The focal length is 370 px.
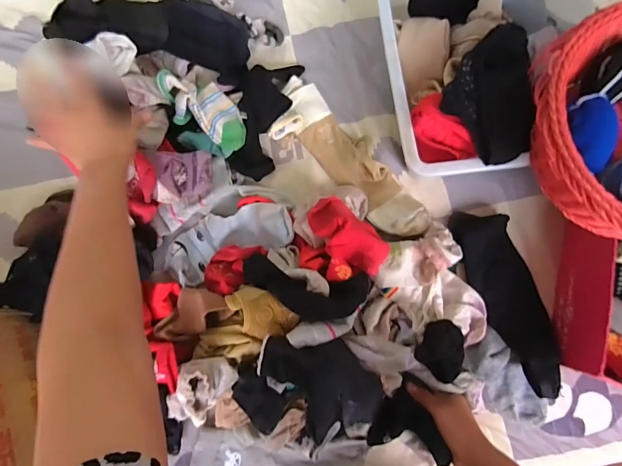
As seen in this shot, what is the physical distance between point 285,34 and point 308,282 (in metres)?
0.429

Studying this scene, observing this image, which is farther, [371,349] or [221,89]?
[221,89]

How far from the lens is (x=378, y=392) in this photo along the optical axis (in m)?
0.491

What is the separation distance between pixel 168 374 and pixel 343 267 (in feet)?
0.824

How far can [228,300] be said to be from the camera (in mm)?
475

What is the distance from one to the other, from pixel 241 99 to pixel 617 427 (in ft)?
2.296

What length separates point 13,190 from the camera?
599 mm

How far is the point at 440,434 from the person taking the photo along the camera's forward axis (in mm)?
477

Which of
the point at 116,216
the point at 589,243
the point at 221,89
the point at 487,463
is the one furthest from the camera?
the point at 221,89

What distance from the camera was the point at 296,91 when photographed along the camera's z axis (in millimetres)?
576

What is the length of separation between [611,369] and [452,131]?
36.0 cm

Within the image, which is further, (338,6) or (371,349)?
(338,6)

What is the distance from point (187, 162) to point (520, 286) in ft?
1.641

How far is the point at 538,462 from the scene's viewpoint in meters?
0.499

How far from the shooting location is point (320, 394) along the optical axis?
18.55 inches

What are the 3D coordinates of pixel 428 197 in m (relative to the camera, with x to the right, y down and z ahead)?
(0.180, -0.054, 0.567)

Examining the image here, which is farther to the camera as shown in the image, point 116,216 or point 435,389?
point 435,389

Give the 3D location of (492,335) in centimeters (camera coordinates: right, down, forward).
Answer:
(24.7, 13.9, 50.0)

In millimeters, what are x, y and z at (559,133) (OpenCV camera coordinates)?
(250, -100, 370)

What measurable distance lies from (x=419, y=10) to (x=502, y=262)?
0.372 metres

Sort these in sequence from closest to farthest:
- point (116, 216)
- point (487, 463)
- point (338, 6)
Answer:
point (116, 216), point (487, 463), point (338, 6)

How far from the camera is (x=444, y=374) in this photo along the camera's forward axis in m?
0.484

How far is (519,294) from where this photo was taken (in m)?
0.508
